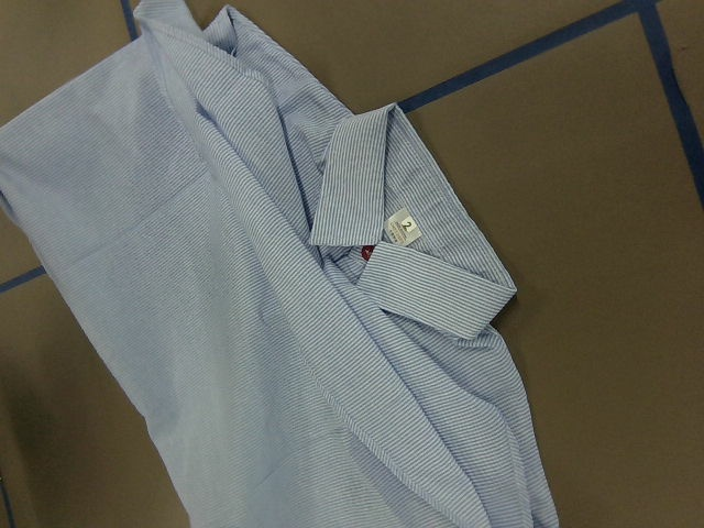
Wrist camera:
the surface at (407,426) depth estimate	14in
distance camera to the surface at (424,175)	15in
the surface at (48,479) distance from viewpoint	23in
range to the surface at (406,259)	15in
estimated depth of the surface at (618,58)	13in
